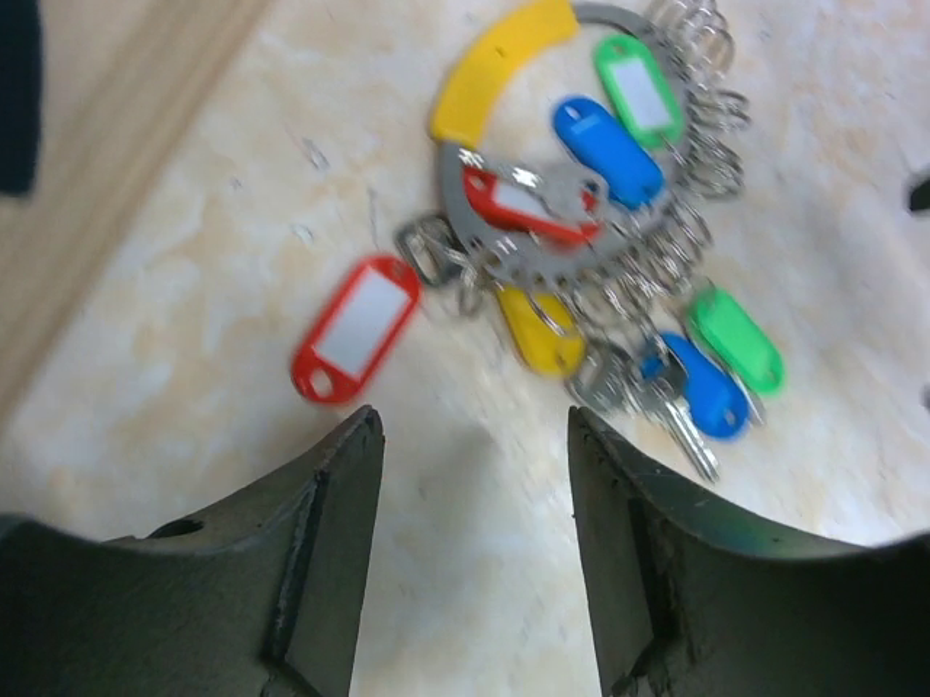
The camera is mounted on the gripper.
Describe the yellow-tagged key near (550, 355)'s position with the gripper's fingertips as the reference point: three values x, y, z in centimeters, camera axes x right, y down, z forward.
(2.4, -1.7, 3.2)
